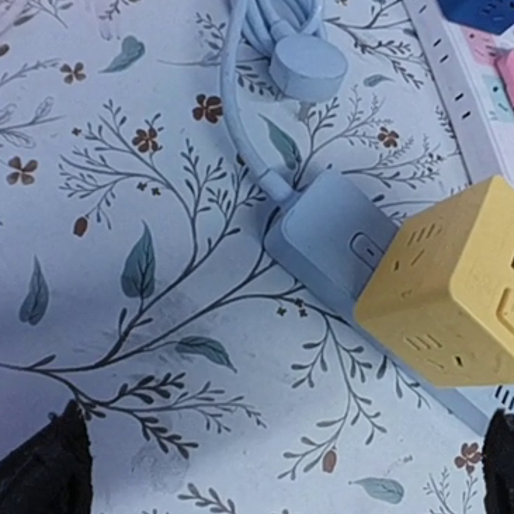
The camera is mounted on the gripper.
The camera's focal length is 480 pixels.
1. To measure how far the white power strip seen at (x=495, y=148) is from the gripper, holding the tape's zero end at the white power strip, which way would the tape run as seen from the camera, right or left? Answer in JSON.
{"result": "left"}
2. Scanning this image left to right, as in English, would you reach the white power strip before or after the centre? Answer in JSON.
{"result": "after"}
